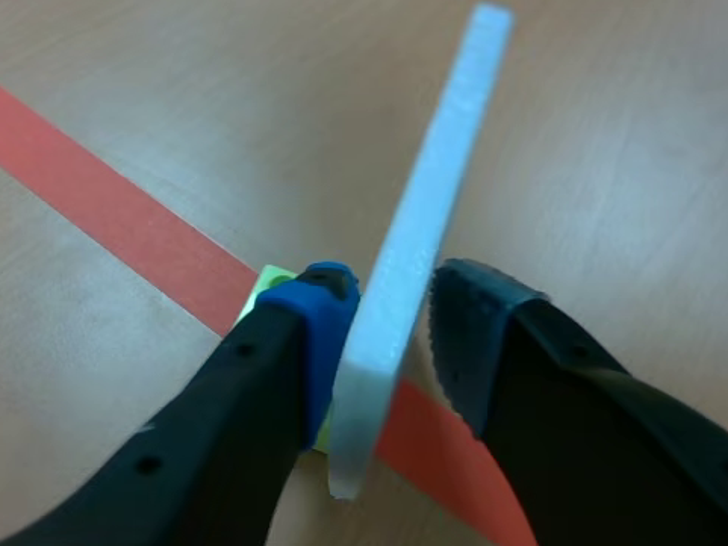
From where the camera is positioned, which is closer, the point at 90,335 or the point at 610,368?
the point at 610,368

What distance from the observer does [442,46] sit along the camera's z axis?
210 millimetres

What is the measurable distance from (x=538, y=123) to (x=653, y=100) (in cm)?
5.0

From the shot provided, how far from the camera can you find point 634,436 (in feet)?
0.231

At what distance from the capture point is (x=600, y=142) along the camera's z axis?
19.9 cm

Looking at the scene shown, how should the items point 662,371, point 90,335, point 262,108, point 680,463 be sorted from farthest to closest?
point 262,108, point 662,371, point 90,335, point 680,463

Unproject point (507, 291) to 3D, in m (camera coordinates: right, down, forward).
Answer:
(0.024, 0.003, 0.101)

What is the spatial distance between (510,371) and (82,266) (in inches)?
4.25

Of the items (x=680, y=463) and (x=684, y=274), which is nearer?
(x=680, y=463)

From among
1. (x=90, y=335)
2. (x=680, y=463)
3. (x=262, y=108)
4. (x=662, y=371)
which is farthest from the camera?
(x=262, y=108)

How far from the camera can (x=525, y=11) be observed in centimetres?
22.7

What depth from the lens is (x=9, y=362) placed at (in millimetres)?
133

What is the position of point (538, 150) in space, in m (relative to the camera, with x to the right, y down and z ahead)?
(0.056, -0.040, 0.192)

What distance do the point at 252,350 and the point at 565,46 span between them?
0.619 feet

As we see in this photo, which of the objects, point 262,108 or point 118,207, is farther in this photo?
point 262,108

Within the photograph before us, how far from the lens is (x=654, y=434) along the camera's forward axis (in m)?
0.068

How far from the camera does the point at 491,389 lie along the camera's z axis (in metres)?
0.103

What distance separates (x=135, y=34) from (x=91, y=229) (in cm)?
7.5

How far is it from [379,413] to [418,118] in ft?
0.424

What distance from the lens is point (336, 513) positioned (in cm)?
13.0

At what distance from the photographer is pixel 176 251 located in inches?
6.04

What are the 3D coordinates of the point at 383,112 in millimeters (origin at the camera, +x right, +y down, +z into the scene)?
(6, -51, 189)

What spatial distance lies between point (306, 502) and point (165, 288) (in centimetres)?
6.2
